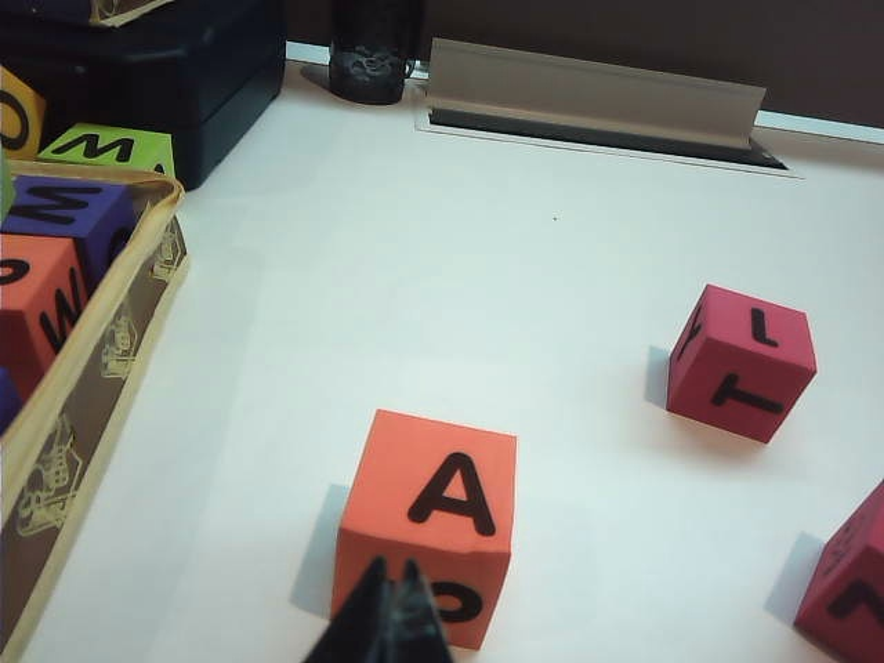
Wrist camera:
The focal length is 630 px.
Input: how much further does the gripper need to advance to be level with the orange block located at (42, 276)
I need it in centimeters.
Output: 15.5 cm
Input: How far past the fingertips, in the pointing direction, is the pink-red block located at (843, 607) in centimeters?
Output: 8.1 cm
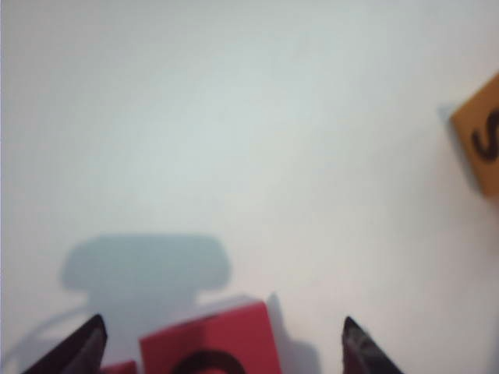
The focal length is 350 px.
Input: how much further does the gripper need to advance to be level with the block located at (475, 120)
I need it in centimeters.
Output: 11.6 cm
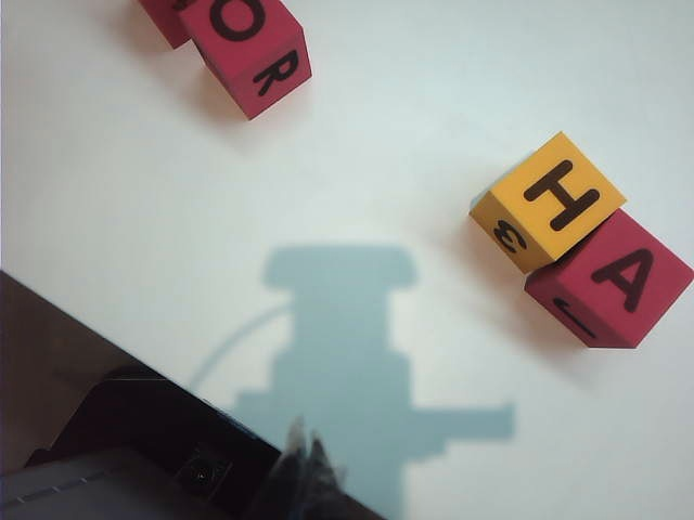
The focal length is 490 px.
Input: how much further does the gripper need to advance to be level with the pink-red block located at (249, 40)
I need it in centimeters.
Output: 23.0 cm
